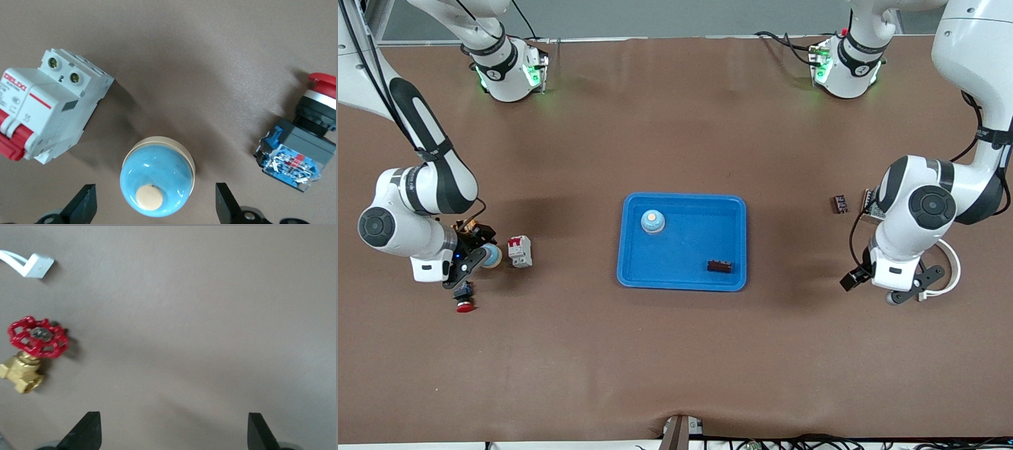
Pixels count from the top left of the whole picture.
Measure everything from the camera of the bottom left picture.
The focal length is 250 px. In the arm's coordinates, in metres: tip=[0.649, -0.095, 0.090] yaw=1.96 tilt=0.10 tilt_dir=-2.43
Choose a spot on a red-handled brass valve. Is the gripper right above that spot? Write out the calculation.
Red-handled brass valve: at (33, 351)
Going straight down, the gripper lands at: (183, 392)
Offset right in the image: about -0.130 m
Offset up in the image: about 0.048 m
Image right, in the arm's axes = (cos(yaw), sin(yaw)) = (cos(1.96), sin(1.96)) = (-0.379, 0.925)
Image up, in the arm's axes = (-sin(yaw), cos(yaw)) = (-0.925, -0.379)
Move = offset right * image right + offset up * image up = -0.130 * (-0.379, 0.925) + 0.048 * (-0.925, -0.379) = (0.005, -0.138) m
Goal = tip + move = (0.649, -0.095) + (0.005, -0.138) = (0.654, -0.233) m
Length of the move = sqrt(0.005^2 + (-0.138)^2) = 0.138 m
Lined up (within 0.02 m)? 0.138 >= 0.02, so no
